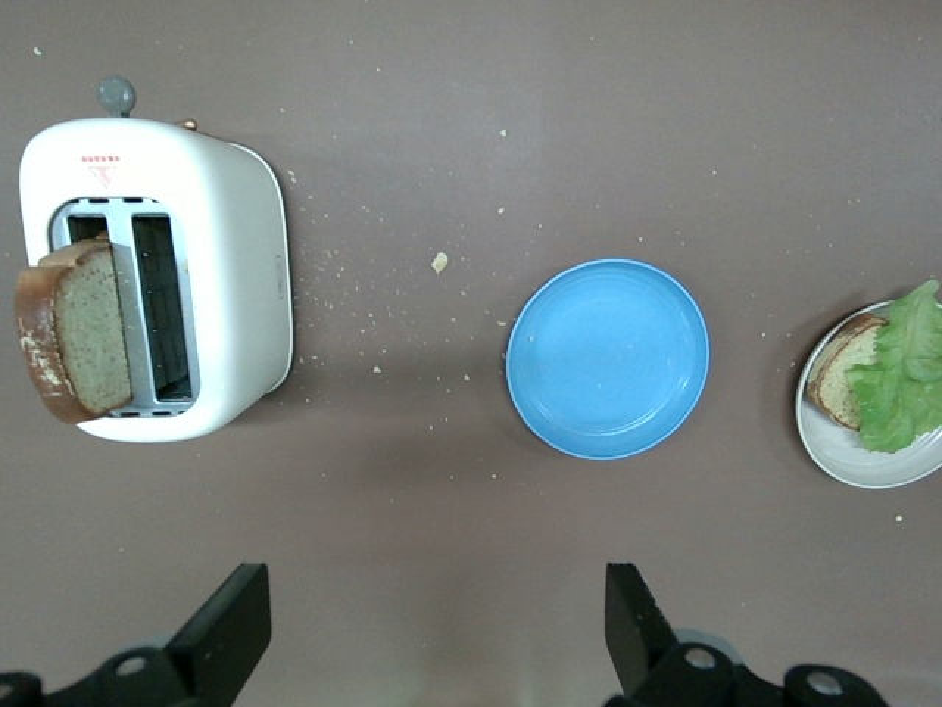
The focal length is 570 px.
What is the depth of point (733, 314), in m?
0.574
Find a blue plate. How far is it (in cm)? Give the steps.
Position in the image: (610, 342)
Edge pixels: (507, 359), (708, 359)
Size in the image = 708 - 507 = 201 px
Real size ~ 19.9 cm
Depth = focal length * real size / size in the image = 570 * 19.9 / 201 = 56.4 cm
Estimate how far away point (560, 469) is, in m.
0.599
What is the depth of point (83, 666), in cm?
62.4
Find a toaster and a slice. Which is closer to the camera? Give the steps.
Toaster: at (187, 206), depth ~ 37.6 cm
Slice: at (66, 302), depth ~ 32.9 cm
Comparison: 32.9 < 37.6
Closer to the camera: slice
